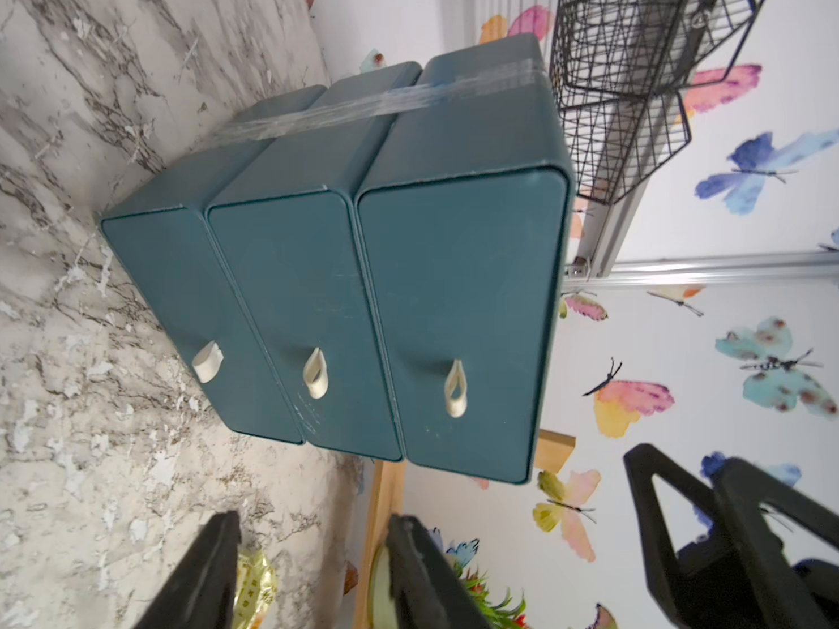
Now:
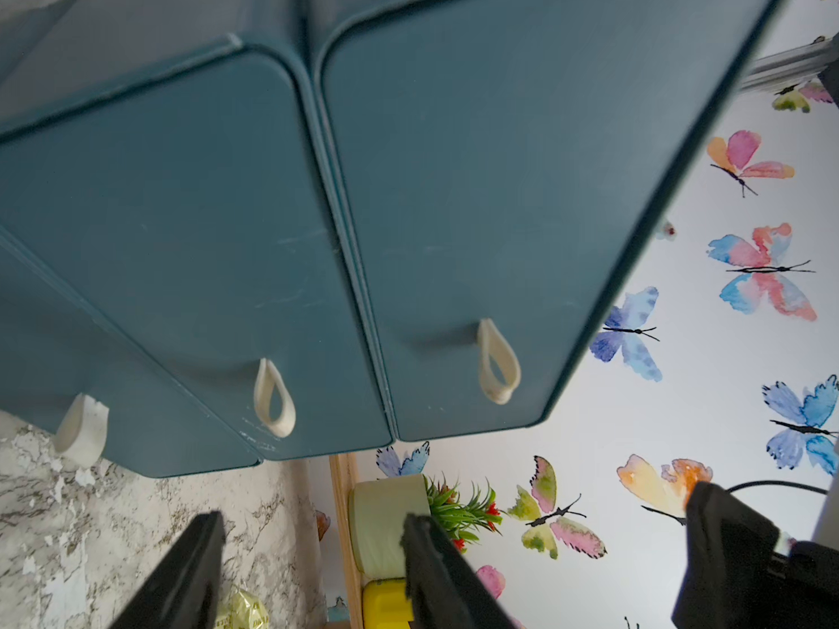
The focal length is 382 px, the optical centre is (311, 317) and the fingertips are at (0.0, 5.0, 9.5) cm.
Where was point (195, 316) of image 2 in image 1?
[284, 308]
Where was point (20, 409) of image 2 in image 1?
[178, 341]
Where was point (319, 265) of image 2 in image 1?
[354, 293]
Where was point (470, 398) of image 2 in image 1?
[457, 431]
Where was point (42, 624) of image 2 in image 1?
[147, 474]
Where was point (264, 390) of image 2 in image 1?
[312, 366]
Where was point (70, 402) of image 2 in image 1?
[205, 345]
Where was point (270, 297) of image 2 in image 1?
[326, 307]
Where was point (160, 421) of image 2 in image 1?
[248, 378]
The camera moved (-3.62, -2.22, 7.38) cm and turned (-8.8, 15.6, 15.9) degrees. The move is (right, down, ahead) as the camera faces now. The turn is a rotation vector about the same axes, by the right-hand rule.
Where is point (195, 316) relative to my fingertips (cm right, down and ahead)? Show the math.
Same point in image 1: (284, 308)
Lens distortion: small
With the camera's turn undone = (284, 308) rotated by (8.8, -15.6, -15.9) degrees = (165, 270)
Disparity in y = 270 − 316 = -46 px
Pixels from centre = 270 − 317 = -47 px
Depth = (focal length × move down − pixels from centre × move ahead) ÷ disparity = (382 × (-2.22) − (-47) × 7.38) ÷ (-46) = (-848.04 − (-346.86)) ÷ (-46) = -501.18 ÷ (-46) = 10.9 cm
Right of the camera = (x − centre x) × depth ÷ focal length = (195 − 311) × 10.9 ÷ 382 = -3.3 cm
Down from the camera = (y − centre y) × depth ÷ focal length = (316 − 317) × 10.9 ÷ 382 = 0.0 cm
From the fingertips = (right, down, depth) − fingertips = (-3.3, 0.0, 10.9) − (0.0, 5.0, 9.5) = (-3.3, -5.0, 1.4) cm
Is that point where the fingertips would close? no
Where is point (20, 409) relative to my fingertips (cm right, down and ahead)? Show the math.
Same point in image 1: (178, 341)
Lens distortion: small
With the camera's turn undone = (178, 341) rotated by (8.8, -15.6, -15.9) degrees = (54, 338)
Disparity in y = 338 − 409 = -71 px
Pixels from centre = 338 − 317 = 21 px
Depth = (focal length × move down − pixels from centre × move ahead) ÷ disparity = (382 × (-2.22) − 21 × 7.38) ÷ (-71) = (-848.04 − 154.98) ÷ (-71) = -1003.02 ÷ (-71) = 14.1 cm
Right of the camera ≈ -10.8 cm
Down from the camera ≈ 3.2 cm
From the fingertips = (right, down, depth) − fingertips = (-10.8, 3.2, 14.1) − (0.0, 5.0, 9.5) = (-10.8, -1.8, 4.6) cm
Is that point where the fingertips would close? no
